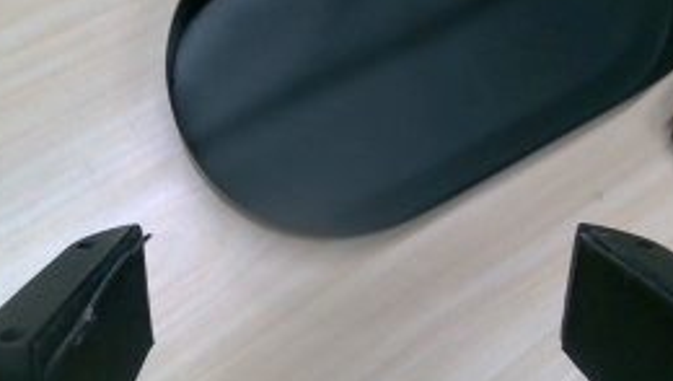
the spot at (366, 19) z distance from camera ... 29.6 centimeters
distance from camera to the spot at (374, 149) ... 28.6 centimeters
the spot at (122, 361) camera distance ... 8.2 centimeters
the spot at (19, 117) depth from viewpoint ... 25.2 centimeters
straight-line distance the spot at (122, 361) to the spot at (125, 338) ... 0.3 centimeters
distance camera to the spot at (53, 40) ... 26.1 centimeters
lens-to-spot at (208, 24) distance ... 27.8 centimeters
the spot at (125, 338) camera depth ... 8.3 centimeters
